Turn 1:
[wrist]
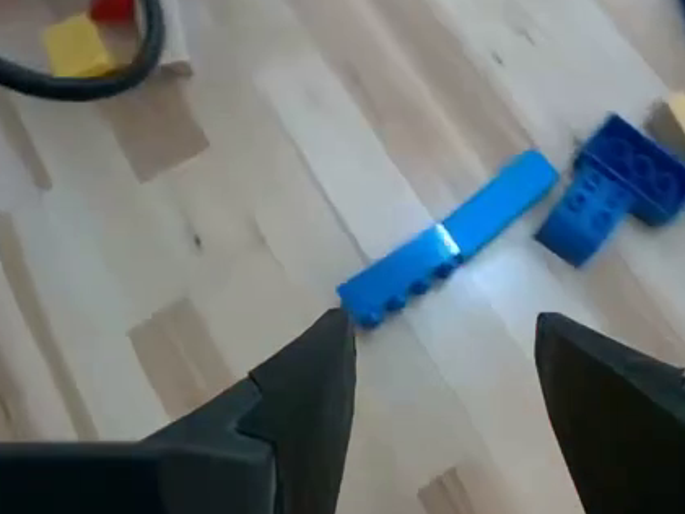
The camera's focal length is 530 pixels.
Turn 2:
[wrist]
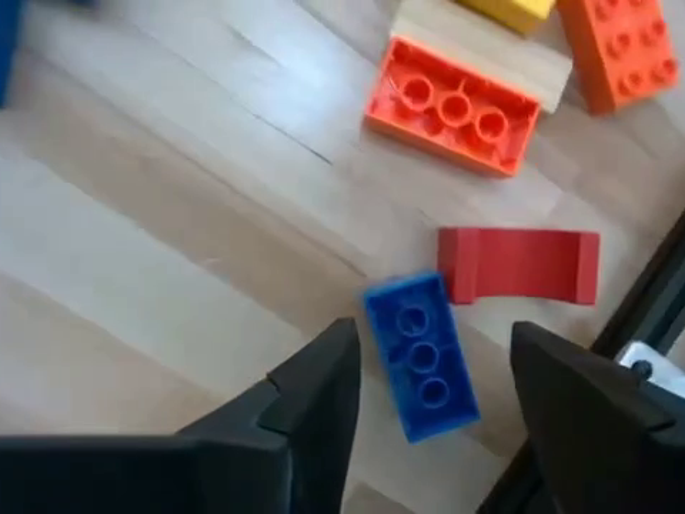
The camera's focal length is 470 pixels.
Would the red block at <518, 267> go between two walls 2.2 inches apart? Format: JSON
{"result": true}
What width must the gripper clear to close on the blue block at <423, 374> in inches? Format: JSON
{"result_in": 1.3}
